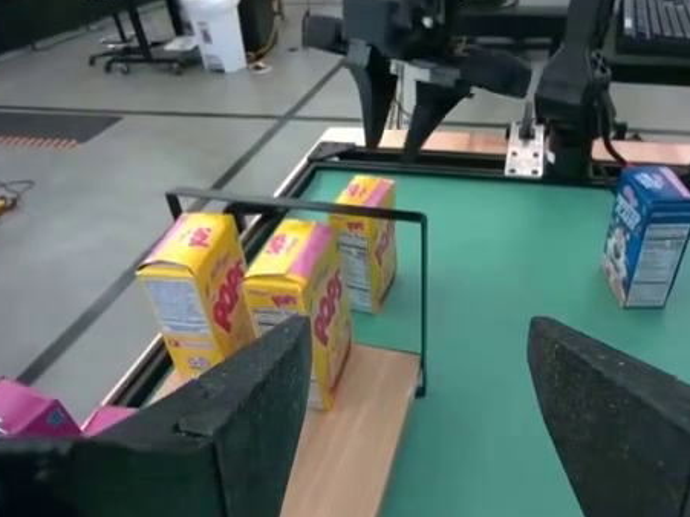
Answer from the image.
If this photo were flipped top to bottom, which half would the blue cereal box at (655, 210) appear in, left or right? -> Right
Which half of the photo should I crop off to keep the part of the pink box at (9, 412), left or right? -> Right
